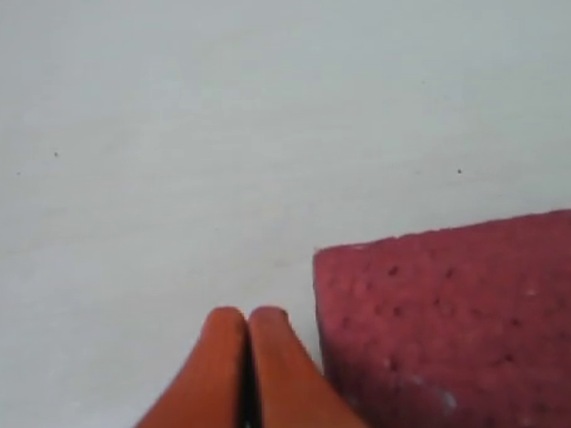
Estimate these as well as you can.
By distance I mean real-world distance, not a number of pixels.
* **d(point (158, 225), point (183, 308)):** 2.6 cm
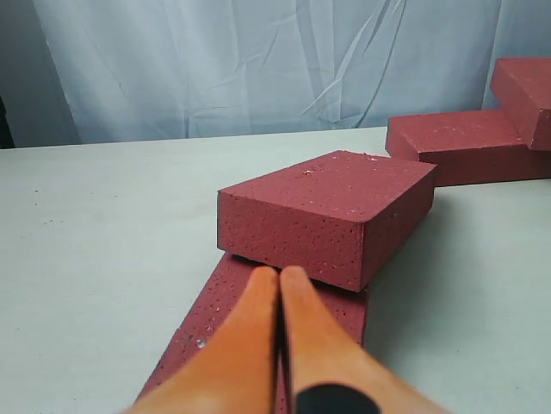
* **d(point (458, 126), point (467, 386)):** 37.1 cm
